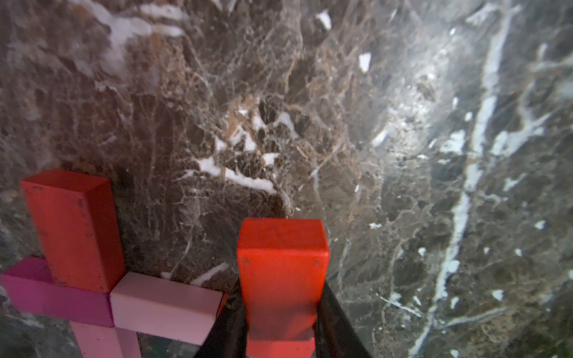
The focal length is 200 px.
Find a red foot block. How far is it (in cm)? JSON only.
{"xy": [68, 198], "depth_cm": 9.0}
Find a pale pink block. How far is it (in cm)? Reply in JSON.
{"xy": [160, 307], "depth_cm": 11.4}
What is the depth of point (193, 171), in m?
0.10
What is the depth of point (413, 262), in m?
0.11
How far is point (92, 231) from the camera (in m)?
0.10
